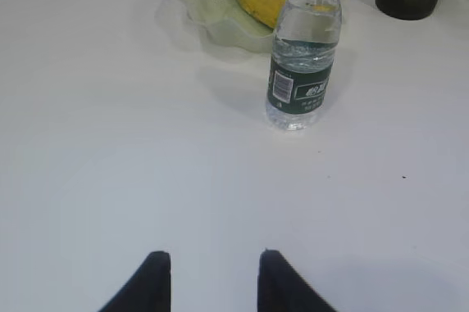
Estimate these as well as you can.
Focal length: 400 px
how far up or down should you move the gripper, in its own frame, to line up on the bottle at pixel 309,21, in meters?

0.071 meters up.

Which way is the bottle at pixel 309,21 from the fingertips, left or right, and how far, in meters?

0.083 meters right.

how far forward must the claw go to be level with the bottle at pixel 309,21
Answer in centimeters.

26.5 centimeters.

